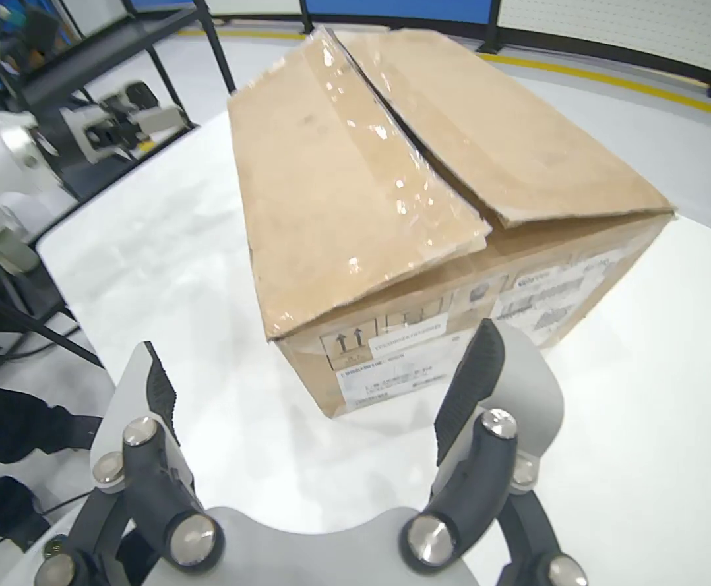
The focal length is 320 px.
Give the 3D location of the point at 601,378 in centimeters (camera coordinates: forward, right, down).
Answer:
(29.7, 21.9, 7.9)

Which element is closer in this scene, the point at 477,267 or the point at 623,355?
the point at 477,267

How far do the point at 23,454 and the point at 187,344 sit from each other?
0.767 metres

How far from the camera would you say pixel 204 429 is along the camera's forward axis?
0.968 ft

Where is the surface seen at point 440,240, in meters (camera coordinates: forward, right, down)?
(0.158, 0.039, -0.022)

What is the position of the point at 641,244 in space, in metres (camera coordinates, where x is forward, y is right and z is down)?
(0.204, 0.172, -0.029)

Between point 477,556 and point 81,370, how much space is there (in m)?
1.315

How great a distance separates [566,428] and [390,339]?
0.633 ft

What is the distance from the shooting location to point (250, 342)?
1.144ft

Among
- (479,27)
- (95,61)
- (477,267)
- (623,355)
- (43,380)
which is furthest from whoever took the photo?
(479,27)

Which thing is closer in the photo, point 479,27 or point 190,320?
point 190,320

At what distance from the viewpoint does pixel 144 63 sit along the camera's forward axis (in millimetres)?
2714

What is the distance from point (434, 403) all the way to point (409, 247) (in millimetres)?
191

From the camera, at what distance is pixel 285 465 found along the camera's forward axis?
27.3 centimetres

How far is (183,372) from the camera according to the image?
13.09 inches

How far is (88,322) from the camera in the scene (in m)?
0.382

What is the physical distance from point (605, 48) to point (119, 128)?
241.1 centimetres

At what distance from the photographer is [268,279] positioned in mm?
181

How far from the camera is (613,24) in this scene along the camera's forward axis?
1.657 m

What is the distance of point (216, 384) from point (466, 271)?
10.94 inches

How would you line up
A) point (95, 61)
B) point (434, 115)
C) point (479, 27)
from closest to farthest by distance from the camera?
point (434, 115), point (95, 61), point (479, 27)

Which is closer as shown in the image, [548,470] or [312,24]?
[548,470]

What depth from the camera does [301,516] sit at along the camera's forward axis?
25.0 centimetres
